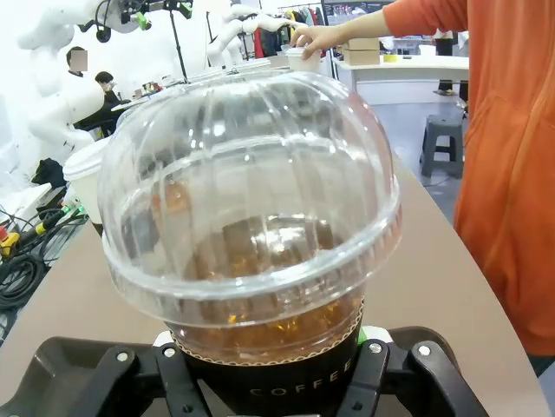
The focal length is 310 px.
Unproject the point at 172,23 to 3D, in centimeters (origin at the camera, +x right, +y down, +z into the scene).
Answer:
(-89.6, -161.5, 220.7)

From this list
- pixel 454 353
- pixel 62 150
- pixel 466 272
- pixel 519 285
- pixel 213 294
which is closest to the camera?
pixel 213 294

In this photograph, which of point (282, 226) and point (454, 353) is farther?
point (454, 353)

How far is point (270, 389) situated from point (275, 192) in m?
0.06

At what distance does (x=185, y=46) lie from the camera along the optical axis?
237.8 centimetres

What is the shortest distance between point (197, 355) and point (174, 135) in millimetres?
65

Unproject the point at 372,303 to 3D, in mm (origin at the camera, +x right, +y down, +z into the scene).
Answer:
(89, 83, 284)

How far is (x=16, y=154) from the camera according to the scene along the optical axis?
1.07 metres

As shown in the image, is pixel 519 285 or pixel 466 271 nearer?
pixel 466 271

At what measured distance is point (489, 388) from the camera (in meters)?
0.18

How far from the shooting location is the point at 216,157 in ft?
0.26

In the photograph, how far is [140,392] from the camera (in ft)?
0.29

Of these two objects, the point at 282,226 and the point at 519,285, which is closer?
the point at 282,226

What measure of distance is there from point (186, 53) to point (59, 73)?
6.445 feet

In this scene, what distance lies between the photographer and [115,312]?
0.32 meters

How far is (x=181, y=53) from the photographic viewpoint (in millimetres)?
2366

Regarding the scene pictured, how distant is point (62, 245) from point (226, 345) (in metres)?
0.91

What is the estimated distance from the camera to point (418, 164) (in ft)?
7.75

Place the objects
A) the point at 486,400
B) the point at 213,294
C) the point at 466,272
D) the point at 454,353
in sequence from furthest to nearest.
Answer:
the point at 466,272, the point at 454,353, the point at 486,400, the point at 213,294

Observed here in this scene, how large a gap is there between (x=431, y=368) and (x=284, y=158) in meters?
0.08

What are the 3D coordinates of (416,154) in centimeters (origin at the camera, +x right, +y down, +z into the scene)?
(119.5, -53.5, 251.8)

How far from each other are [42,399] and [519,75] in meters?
0.62

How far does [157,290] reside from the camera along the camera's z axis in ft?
0.24
